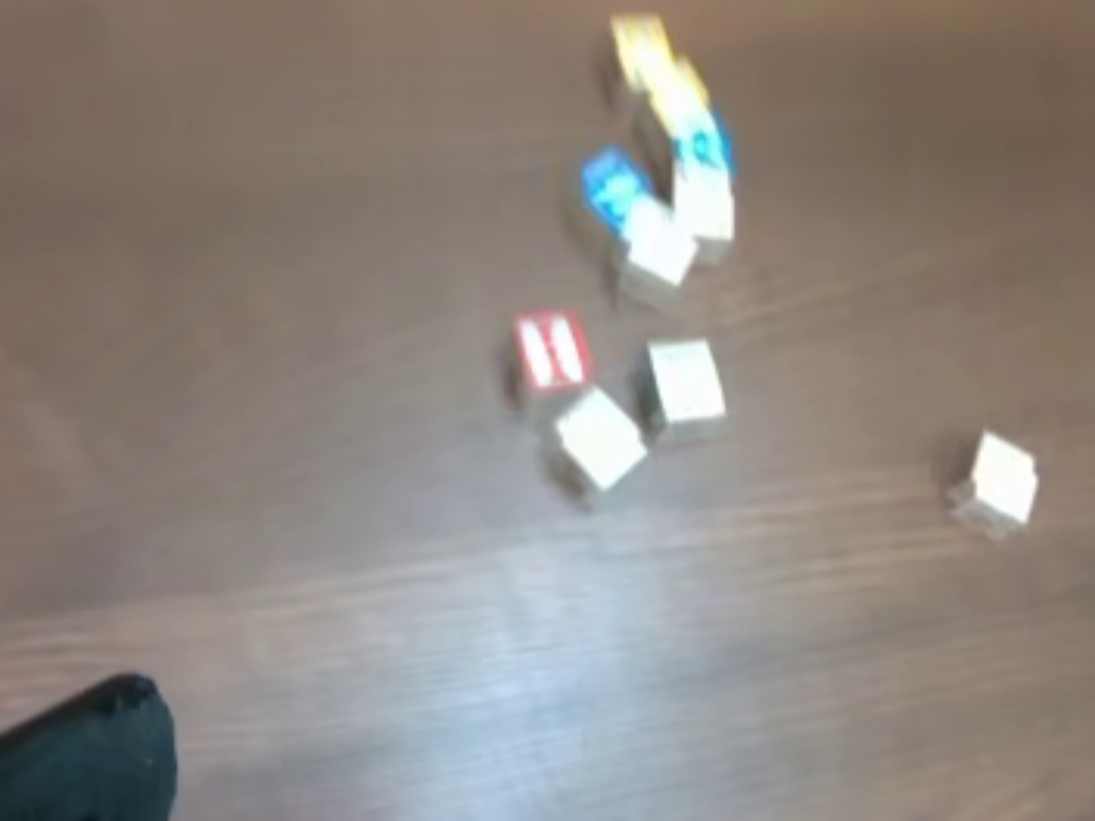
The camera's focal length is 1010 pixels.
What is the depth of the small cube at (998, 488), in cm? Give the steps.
Actual span ≈ 4.3 cm
Edges: (978, 526), (1019, 452)
Apparent span = √((1019 − 978)² + (526 − 452)²) = 85 px
Distance = focal length × actual span / apparent span = 1010 × 4.3 / 85 = 51.1 cm
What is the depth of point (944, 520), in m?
0.520
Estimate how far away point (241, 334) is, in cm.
46.3
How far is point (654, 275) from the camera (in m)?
0.508
